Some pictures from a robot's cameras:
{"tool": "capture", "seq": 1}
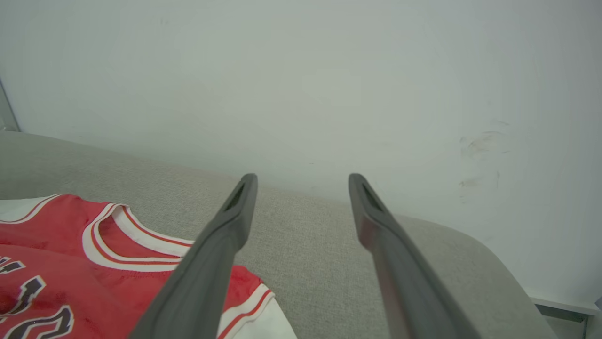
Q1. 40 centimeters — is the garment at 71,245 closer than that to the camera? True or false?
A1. True

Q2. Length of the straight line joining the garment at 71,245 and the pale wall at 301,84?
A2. Estimated: 45.5 centimeters.

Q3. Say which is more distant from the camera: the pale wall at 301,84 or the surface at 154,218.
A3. The pale wall at 301,84 lies farther out.

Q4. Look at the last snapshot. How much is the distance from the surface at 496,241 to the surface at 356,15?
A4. The distance is about 65.0 centimeters.

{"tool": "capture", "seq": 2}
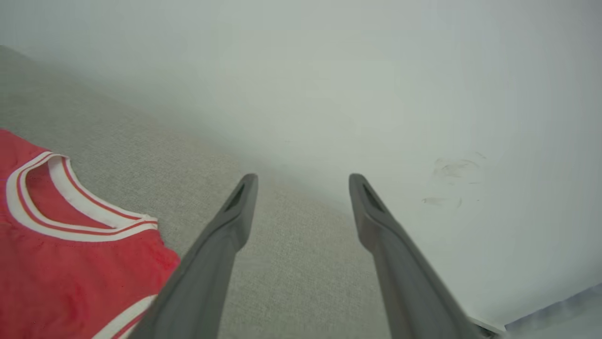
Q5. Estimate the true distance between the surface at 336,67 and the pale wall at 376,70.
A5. About 7.7 centimeters.

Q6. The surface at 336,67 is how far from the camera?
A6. 44.9 centimeters, roughly.

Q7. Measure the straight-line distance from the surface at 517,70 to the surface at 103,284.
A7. Roughly 63.5 centimeters.

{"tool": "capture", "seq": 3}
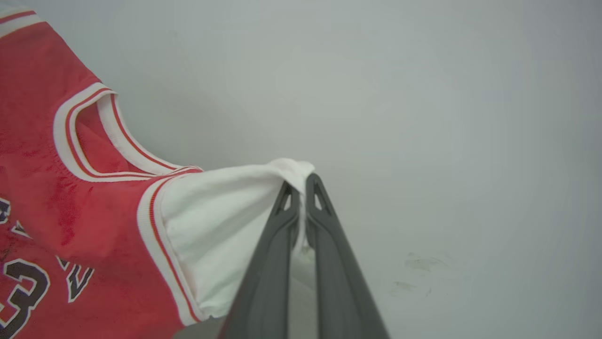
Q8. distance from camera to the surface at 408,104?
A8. Maybe 33.9 centimeters.

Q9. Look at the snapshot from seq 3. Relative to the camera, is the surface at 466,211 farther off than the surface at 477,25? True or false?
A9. True

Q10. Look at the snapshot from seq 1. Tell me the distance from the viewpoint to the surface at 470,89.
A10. Approximately 45.3 centimeters.

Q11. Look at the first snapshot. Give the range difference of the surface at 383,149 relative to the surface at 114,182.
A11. By about 18.9 centimeters.

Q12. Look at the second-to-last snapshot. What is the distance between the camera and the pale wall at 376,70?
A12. Depth: 43.6 centimeters.

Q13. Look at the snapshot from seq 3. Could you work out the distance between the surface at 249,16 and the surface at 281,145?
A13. Best guess: 23.3 centimeters.

